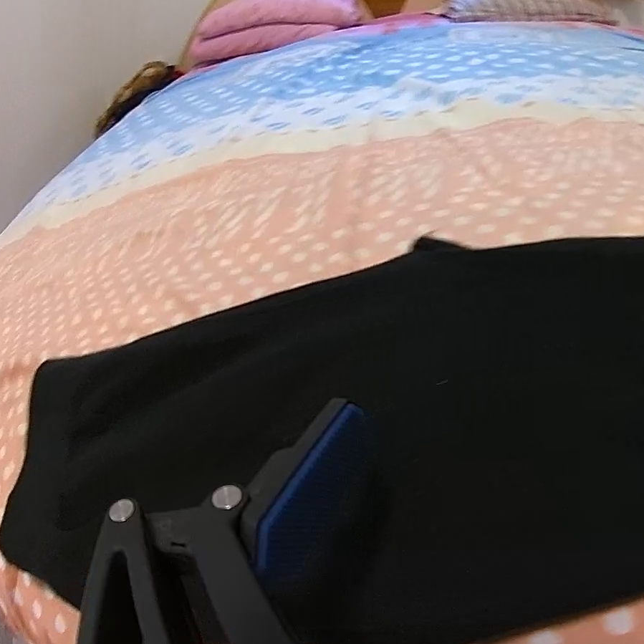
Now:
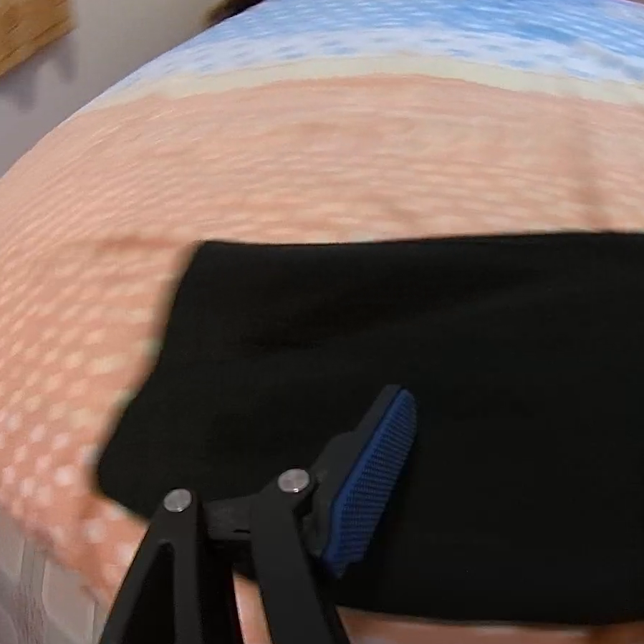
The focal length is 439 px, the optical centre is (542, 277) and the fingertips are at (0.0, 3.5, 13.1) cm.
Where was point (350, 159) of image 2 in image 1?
[162, 261]
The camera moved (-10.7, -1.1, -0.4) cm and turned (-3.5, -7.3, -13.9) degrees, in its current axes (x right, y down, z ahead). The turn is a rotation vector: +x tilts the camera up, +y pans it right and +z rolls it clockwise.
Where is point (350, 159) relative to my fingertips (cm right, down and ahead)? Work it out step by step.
Same point in image 1: (162, 261)
Lens distortion: too large to triangulate
Depth by eye ~ 27.2 cm
Right of the camera ~ -13.1 cm
Down from the camera ~ -8.1 cm
From the fingertips = (right, down, depth) - fingertips = (-13.1, -8.1, 27.2) - (0.0, 3.5, 13.1) = (-13.1, -11.6, 14.1) cm
Would the fingertips close on that exact spot? no
